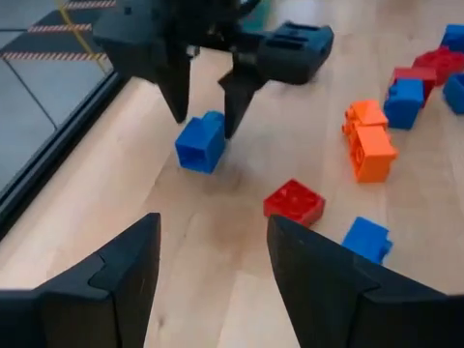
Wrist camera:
Operator: Sanity check: how long is the small blue brick at <403, 102> really, in cm? Round it. Digits only.
Robot: 4
Operator: Compute the depth of the small blue brick at <403, 102> in camera coordinates. Give it in cm. Round it. Digits only.
Robot: 26
